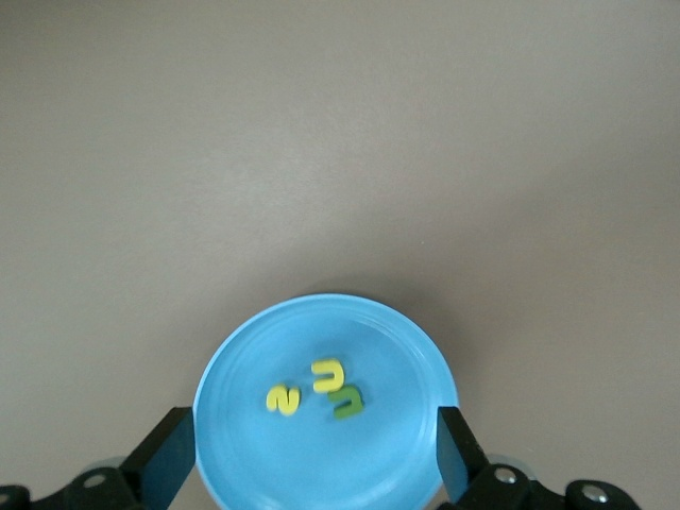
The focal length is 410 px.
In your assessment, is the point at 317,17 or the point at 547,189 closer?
the point at 317,17

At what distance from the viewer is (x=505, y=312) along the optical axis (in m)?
0.335

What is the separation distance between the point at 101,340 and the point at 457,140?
0.312 metres

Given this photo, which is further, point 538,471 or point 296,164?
point 538,471

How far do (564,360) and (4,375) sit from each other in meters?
0.438

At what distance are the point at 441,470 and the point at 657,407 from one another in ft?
1.055

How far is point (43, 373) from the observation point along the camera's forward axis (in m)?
0.305

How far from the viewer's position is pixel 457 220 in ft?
1.068

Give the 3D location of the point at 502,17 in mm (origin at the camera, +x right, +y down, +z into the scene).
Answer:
(123, -188, 316)

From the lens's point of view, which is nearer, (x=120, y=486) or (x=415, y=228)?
(x=120, y=486)

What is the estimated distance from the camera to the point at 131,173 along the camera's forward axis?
0.300 meters

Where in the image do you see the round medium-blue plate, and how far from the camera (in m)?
[247, 447], 0.314 m

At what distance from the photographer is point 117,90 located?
29.5 cm

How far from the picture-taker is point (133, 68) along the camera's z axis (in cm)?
29.5

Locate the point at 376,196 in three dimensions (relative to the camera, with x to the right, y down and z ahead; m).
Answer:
(0.026, -0.049, 0.318)

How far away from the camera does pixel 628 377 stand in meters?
0.348

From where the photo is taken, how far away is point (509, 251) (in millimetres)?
331

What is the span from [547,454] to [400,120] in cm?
30.3
